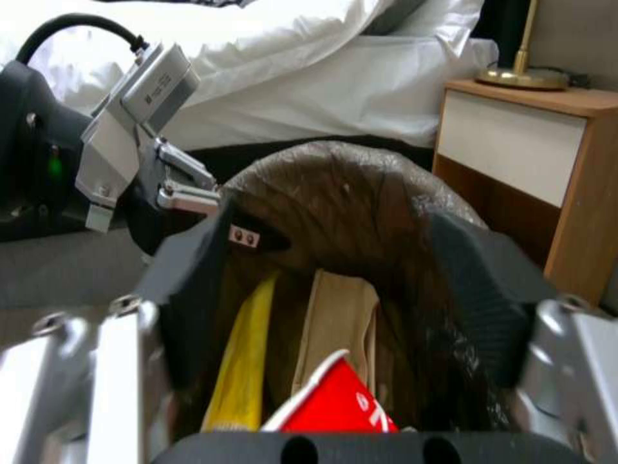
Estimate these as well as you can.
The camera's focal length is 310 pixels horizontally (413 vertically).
Q: Checking: how far is the spot at [389, 67] from my camera right now? Report lengths in millimetres. Return JSON.
A: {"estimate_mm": 864}
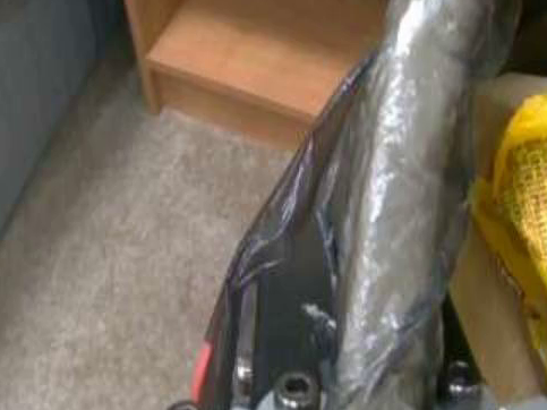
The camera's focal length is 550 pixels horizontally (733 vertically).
Q: Checking: how far is the spot at [162, 56] from my camera right now? Report lengths in millimetres. Return JSON.
A: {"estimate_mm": 657}
